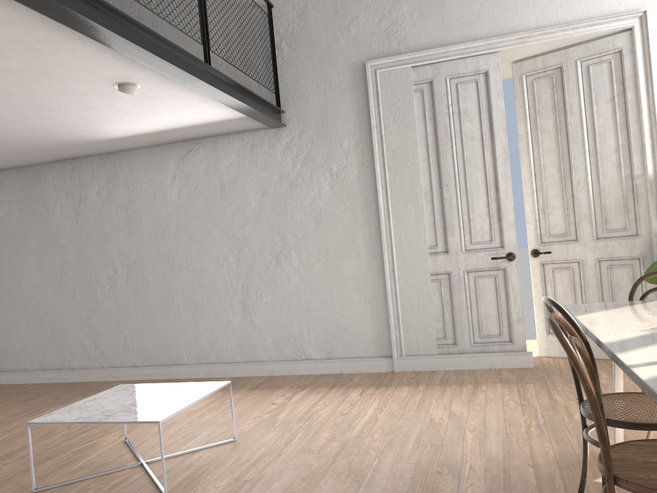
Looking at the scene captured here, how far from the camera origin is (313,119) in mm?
5532

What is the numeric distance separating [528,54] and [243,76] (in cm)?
274

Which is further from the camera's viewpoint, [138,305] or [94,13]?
[138,305]

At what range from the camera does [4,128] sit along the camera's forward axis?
4.77m

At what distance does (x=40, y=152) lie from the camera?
5801 mm

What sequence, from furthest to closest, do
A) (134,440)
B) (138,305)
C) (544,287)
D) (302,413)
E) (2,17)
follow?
(138,305)
(544,287)
(302,413)
(134,440)
(2,17)

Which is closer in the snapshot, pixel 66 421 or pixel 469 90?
pixel 66 421

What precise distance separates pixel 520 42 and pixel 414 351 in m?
2.92

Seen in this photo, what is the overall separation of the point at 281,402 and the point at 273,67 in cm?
311

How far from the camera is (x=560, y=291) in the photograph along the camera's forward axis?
528 cm

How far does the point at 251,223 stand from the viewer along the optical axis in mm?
5734

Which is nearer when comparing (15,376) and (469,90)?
(469,90)

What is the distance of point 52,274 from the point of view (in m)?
6.40

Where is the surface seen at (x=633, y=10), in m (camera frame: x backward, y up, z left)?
(-4.75, 2.01, -2.55)

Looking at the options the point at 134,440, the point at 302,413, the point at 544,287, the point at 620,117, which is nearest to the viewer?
the point at 134,440

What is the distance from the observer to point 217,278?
19.2ft

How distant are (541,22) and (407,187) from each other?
1.82m

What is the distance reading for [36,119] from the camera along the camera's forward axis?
4.57m

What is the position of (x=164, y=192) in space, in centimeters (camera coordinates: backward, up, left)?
(-599, 62, 173)

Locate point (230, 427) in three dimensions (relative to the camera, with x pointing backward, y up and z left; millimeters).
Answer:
(-4069, -1257, 700)

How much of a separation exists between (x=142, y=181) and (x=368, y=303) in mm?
2747

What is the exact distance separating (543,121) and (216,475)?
417 centimetres

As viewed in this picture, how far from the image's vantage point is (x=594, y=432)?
129 inches
